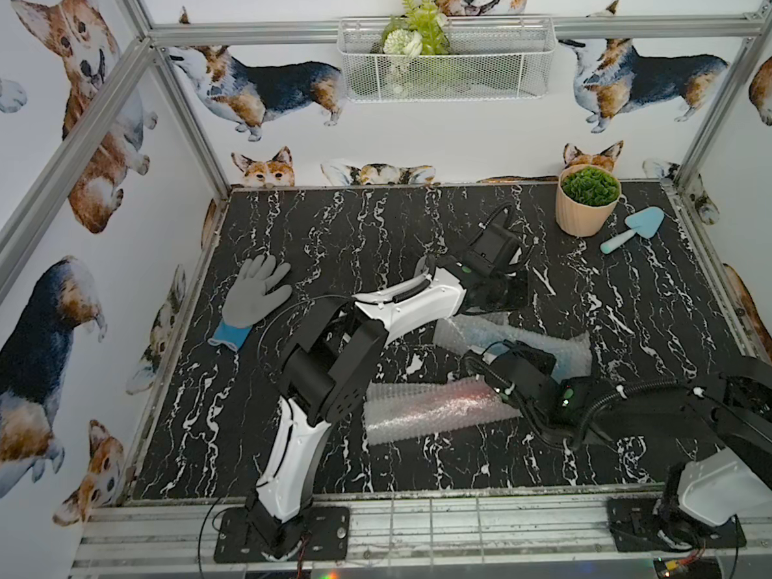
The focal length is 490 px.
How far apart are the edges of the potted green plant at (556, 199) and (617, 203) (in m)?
0.13
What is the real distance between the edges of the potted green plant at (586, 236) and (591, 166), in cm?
16.0
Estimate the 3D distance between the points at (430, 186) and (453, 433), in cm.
62.5
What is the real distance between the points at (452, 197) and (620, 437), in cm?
73.9
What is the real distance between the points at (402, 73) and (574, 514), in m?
0.80
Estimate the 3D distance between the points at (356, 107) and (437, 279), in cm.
59.1
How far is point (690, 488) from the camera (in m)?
0.63
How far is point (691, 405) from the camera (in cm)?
50.2
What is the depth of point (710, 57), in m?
1.02
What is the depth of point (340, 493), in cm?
79.3
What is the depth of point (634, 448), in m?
0.83
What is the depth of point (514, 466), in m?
0.82
